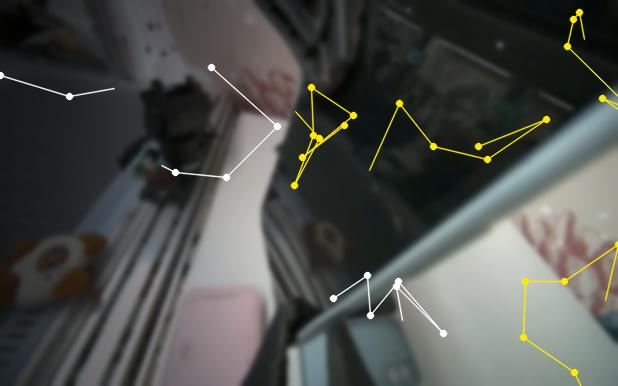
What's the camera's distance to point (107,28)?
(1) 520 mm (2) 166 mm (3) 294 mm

1

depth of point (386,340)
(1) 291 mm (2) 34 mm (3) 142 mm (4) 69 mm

1

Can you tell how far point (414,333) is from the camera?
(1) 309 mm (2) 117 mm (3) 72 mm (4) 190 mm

1

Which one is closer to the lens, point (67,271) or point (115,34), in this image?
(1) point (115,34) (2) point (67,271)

2

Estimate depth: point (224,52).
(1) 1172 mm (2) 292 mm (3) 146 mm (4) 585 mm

4

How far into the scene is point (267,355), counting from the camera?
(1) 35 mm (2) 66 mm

2

